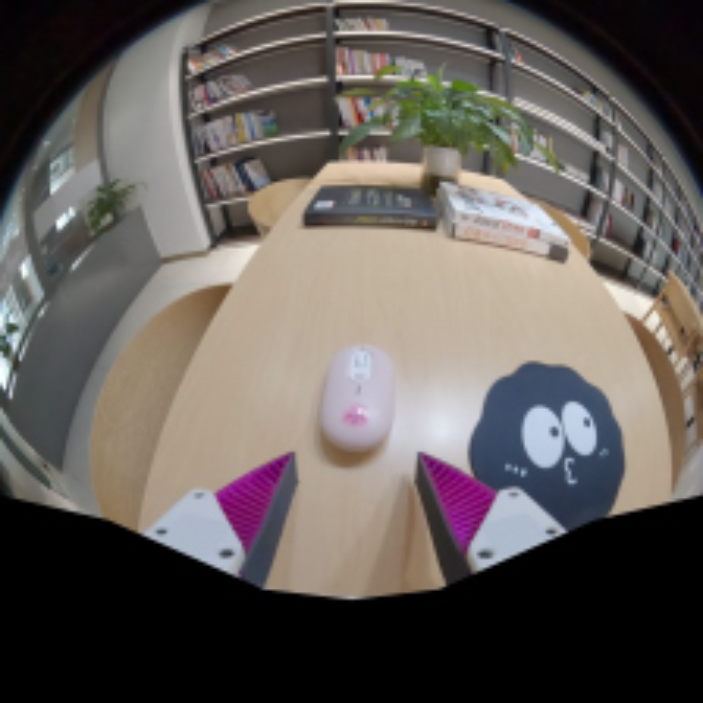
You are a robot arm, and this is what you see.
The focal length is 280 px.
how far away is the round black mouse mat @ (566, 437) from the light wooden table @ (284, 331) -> Approximately 33.1 centimetres.
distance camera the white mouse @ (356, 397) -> Close to 21.1 centimetres.
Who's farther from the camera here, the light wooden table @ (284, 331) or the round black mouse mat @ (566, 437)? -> The light wooden table is farther.
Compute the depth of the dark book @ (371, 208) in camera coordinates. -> That's 45.7 centimetres.
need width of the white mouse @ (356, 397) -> Around 5.8 centimetres, I'd say.
